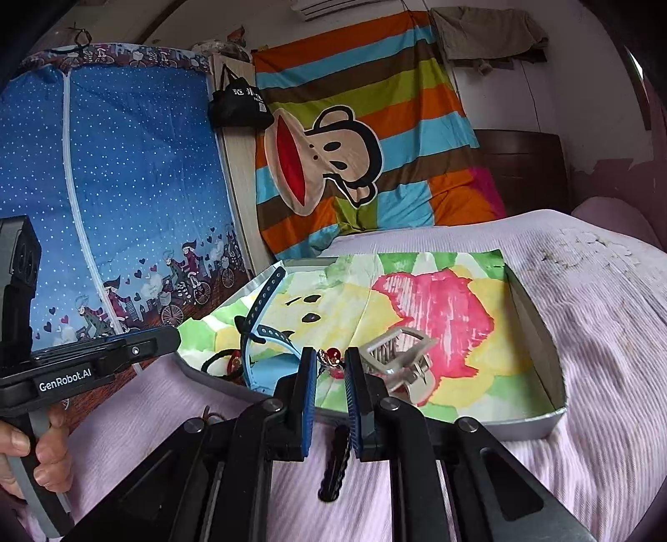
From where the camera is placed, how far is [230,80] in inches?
39.04

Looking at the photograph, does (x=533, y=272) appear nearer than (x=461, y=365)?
No

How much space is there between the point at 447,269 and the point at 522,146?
147.5cm

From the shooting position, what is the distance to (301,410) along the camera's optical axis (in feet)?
0.249

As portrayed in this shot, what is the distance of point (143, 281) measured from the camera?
69.6 centimetres

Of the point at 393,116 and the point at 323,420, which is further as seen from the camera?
the point at 393,116

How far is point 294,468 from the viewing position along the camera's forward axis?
0.471 feet

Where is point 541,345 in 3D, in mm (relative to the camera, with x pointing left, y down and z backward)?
(-184, 48, -162)

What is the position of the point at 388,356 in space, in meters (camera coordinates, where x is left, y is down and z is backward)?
(-0.047, 0.052, -0.194)

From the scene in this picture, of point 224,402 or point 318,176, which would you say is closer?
point 224,402

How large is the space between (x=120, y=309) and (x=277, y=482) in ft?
2.583

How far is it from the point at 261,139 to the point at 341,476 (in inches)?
61.48

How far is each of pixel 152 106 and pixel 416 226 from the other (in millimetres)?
1258

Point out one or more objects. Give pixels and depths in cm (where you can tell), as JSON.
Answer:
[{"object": "blue strap", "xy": [263, 334], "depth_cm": 18.0}, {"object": "blue wardrobe", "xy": [104, 188]}, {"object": "dark hair clip", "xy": [334, 467], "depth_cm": 14.0}, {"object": "small red-and-gold charm", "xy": [332, 357]}]

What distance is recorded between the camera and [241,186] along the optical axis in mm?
1238

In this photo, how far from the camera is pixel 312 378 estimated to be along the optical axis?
0.097 m

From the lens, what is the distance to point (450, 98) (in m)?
1.037

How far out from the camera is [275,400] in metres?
0.078
